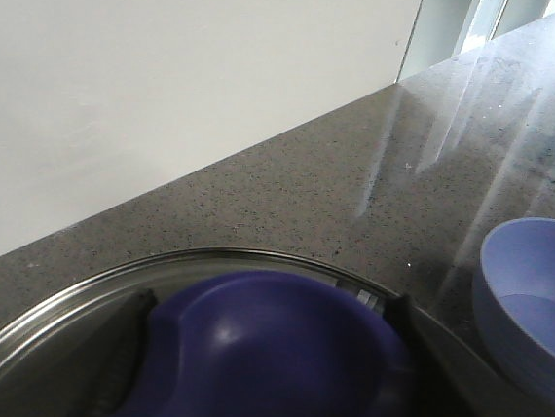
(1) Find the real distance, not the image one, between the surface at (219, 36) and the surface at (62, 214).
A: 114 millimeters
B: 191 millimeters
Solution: B
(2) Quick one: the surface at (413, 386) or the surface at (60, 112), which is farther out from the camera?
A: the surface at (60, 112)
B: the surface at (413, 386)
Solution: A
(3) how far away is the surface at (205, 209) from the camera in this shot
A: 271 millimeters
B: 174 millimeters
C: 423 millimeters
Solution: C
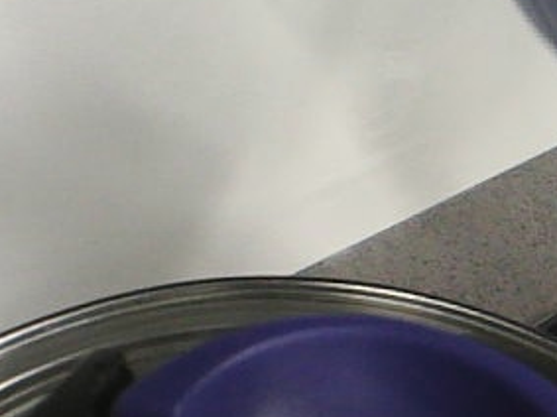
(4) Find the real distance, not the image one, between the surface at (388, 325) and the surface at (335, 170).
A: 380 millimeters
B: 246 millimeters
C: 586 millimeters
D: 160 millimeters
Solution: A
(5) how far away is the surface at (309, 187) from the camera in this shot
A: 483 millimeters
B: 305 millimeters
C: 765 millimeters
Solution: A
